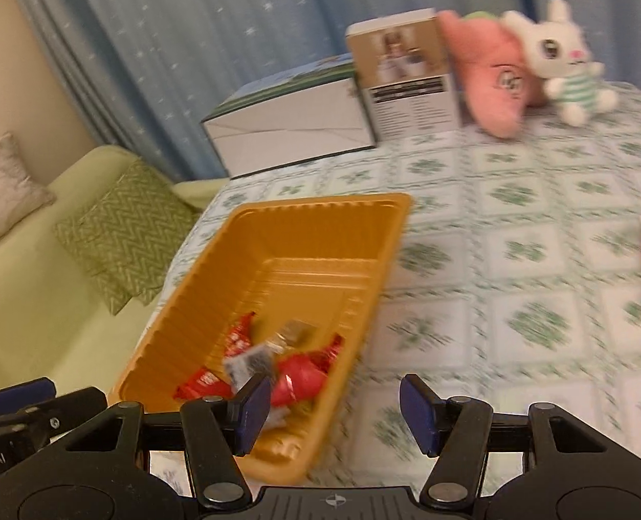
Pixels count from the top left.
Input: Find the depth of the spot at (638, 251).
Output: 26.9 centimetres
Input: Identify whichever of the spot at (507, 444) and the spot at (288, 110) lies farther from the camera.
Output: the spot at (288, 110)
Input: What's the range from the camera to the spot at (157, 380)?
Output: 32.4 centimetres
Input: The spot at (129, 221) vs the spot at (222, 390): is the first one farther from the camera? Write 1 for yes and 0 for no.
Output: 1
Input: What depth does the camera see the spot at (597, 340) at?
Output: 23.4 centimetres
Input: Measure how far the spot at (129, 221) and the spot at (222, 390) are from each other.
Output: 99.4 centimetres
